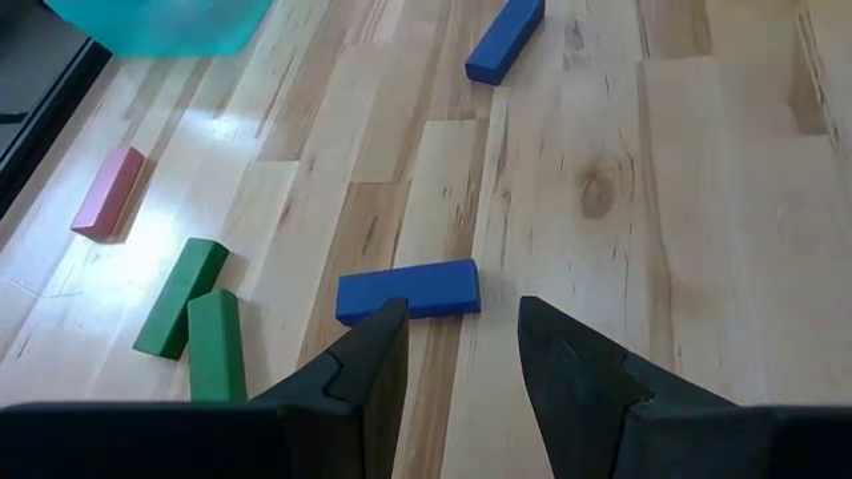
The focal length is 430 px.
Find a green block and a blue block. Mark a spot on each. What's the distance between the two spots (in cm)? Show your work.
Green block: pixel (164, 334), depth ~ 24.8 cm
Blue block: pixel (439, 286), depth ~ 21.9 cm
Offset across the image ~ 16.2 cm
Depth offset = 24.8 - 21.9 = 2.9 cm
Total distance = sqrt(offset across the image**2 + depth offset**2) = sqrt(16.2**2 + 2.9**2) = 16.5 cm
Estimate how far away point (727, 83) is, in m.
0.248
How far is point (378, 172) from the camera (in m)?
0.282
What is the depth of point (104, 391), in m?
0.257
